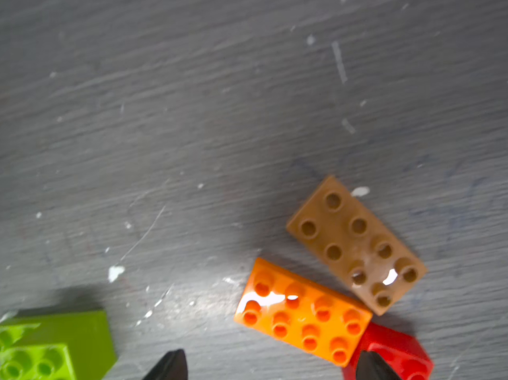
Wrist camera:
The orange rectangular brick at (289,307), left or right of the fingertips, and how much in centimeters? Reply in plain English.
Something like 0.4 cm right.
How far off are the gripper fingertips from the lime-green rectangular brick at (55,354) in centimeters? Reply in plain English.
Around 11.1 cm, I'd say.
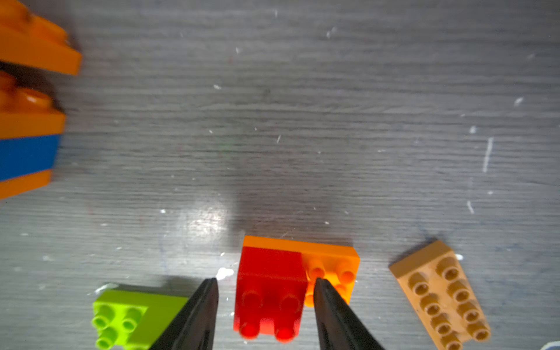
The orange brick at (428,274), left or right of the fingertips, and how much in centimeters? Reply in plain English.
Something like 8.3 cm right.
